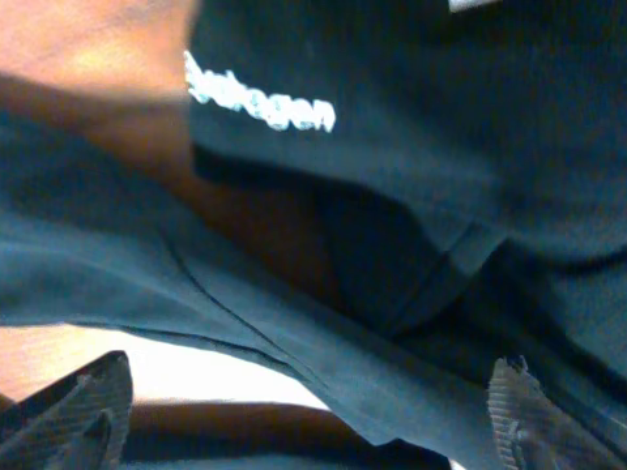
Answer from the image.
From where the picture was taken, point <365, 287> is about 14.5 cm away.
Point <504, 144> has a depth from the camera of 11.7 cm.
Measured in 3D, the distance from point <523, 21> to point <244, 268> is 10.6 cm.
